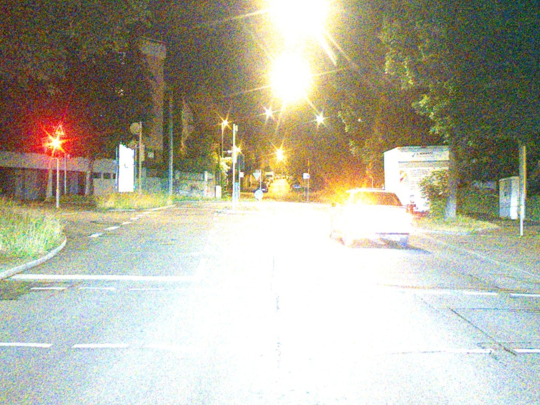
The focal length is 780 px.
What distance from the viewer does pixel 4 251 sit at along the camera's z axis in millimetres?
15077

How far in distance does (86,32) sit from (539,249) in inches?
556

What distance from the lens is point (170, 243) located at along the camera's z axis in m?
19.9

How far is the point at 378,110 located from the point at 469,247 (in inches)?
898

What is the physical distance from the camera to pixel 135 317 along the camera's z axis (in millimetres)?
9038

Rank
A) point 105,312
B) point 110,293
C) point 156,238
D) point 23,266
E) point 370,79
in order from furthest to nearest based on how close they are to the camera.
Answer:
point 370,79 → point 156,238 → point 23,266 → point 110,293 → point 105,312

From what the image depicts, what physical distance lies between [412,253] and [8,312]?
10960 mm

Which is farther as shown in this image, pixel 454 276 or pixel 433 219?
pixel 433 219

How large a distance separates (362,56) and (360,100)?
237 centimetres

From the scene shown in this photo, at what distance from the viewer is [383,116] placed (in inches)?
1652

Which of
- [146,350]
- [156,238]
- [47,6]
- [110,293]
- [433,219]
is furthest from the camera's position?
[433,219]

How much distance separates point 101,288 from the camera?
11450mm

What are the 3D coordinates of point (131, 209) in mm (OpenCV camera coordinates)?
(-6661, 320, 37646)

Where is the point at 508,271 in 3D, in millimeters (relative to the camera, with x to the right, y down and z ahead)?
(4522, 1240, 14573)

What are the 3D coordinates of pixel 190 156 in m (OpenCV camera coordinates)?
(-7.85, -4.36, 76.77)

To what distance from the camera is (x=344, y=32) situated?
43.2 m

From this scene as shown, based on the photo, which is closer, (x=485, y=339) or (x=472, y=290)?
(x=485, y=339)

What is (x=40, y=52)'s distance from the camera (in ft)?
67.8

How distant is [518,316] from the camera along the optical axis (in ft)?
30.5

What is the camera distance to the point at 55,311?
30.9ft

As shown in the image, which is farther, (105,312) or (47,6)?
(47,6)

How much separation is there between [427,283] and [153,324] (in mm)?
5539

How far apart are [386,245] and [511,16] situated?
1235 centimetres
